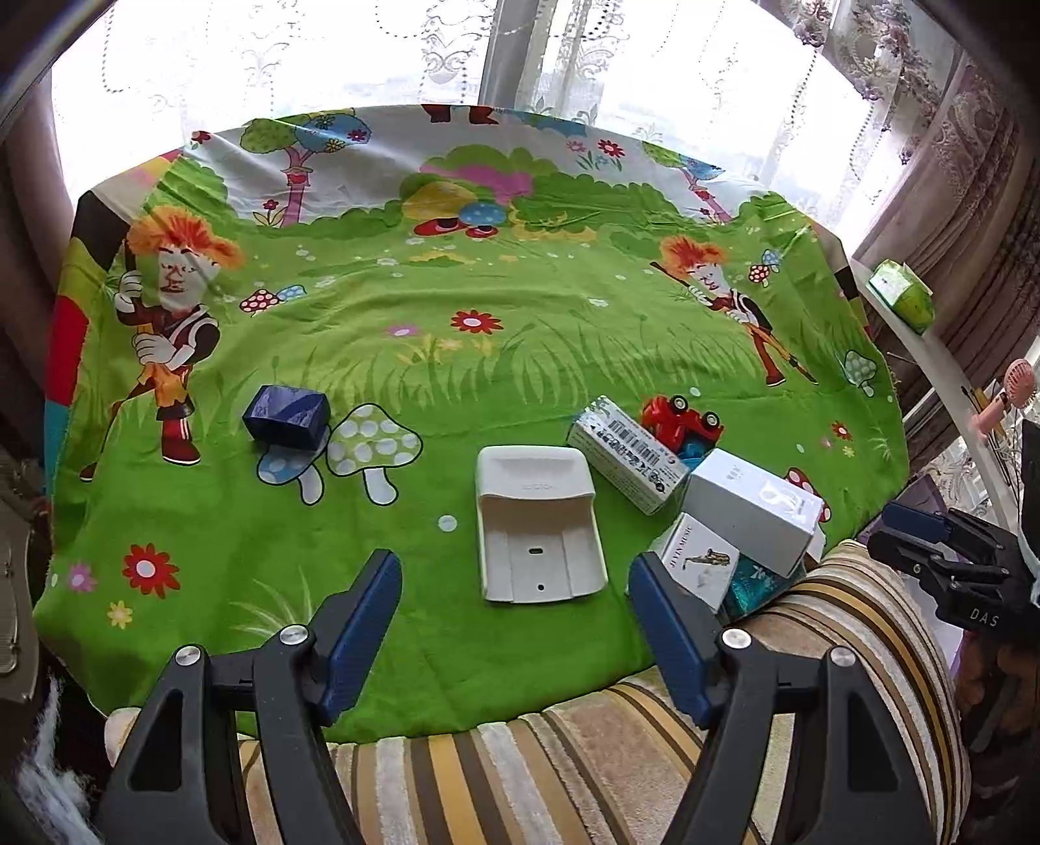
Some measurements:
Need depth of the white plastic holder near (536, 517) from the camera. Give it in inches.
It's 8.3 inches away.
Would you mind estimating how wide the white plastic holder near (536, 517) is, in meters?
Around 0.063 meters, I'd say.
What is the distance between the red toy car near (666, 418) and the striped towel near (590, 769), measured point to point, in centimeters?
The distance is about 20.8 centimeters.
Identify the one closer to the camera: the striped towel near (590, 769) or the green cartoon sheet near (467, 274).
The striped towel is the nearer one.
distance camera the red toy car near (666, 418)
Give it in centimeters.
24.9 centimeters.
